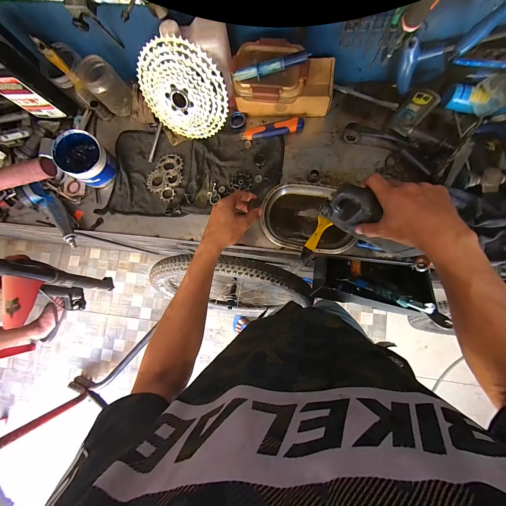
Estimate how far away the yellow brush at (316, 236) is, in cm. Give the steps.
Opposite edges: (326, 218), (305, 263)
Actual size across the line of sight ≈ 11.0 cm
Size in the image = sqrt((326 - 305)^2 + (263 - 218)^2) = 50 px
Focal length ≈ 240 px
Distance = focal length * actual size / size in the image = 240 * 11.0 / 50 = 52.8 cm
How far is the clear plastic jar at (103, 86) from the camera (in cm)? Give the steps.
Opposite edges: (81, 60), (132, 111)
Actual size across the line of sight ≈ 17.3 cm
Size in the image = sqrt((132 - 81)^2 + (111 - 60)^2) = 72 px
Distance = focal length * actual size / size in the image = 240 * 17.3 / 72 = 57.7 cm
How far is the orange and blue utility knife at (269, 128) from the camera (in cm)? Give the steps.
Opposite edges: (241, 137), (304, 122)
Actual size across the line of sight ≈ 15.7 cm
Size in the image = sqrt((304 - 241)^2 + (137 - 122)^2) = 65 px
Distance = focal length * actual size / size in the image = 240 * 15.7 / 65 = 58.0 cm
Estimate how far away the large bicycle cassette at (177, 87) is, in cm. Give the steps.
Opposite edges: (180, 35), (180, 136)
Actual size across the line of sight ≈ 21.7 cm
Size in the image = 136 - 35 = 101 px
Distance = focal length * actual size / size in the image = 240 * 21.7 / 101 = 51.6 cm
